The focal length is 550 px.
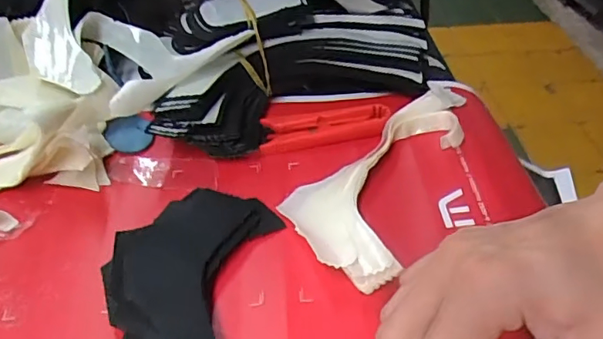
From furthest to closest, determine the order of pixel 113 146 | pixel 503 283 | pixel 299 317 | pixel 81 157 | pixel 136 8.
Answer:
pixel 136 8, pixel 113 146, pixel 81 157, pixel 299 317, pixel 503 283

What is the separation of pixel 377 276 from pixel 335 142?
0.117m

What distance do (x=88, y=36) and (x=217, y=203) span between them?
0.169 metres

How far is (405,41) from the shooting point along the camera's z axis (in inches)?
16.34

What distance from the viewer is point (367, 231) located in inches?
11.00

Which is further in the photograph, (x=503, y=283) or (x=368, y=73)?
(x=368, y=73)

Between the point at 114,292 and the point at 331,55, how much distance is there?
0.691ft

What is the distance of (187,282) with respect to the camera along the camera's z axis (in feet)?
0.861

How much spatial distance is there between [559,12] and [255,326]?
97.62 inches

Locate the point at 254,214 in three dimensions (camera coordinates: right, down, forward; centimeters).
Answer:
(-2.6, 2.5, 29.8)

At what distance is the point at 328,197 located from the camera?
12.13 inches

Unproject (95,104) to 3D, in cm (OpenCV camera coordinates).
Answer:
(-12.6, -4.0, 33.3)

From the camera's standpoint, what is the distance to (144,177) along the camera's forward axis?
332 mm

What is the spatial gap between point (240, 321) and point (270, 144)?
125 mm

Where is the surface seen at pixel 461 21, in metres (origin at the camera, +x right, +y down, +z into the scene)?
(0.723, -0.671, 2.468)

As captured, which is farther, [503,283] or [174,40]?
[174,40]

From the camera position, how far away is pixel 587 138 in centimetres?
158.7

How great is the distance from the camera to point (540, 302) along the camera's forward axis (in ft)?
0.603

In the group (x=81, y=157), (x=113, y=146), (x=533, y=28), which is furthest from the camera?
(x=533, y=28)

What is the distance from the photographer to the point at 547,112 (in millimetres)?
1656

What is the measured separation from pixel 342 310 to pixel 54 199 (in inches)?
7.05

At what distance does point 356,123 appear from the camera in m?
0.356
